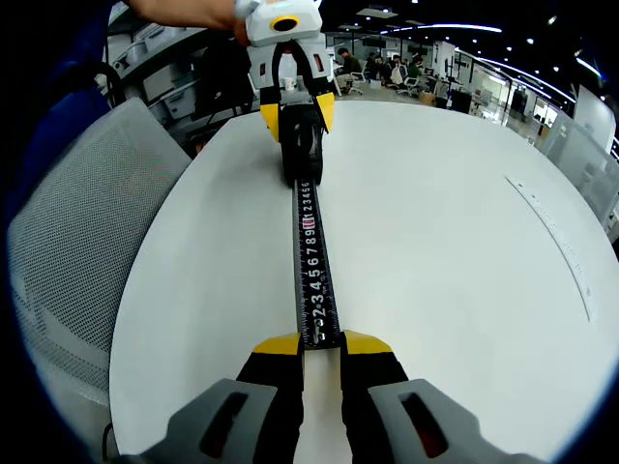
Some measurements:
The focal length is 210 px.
The black white-numbered blade is roughly 2.2 centimeters across.
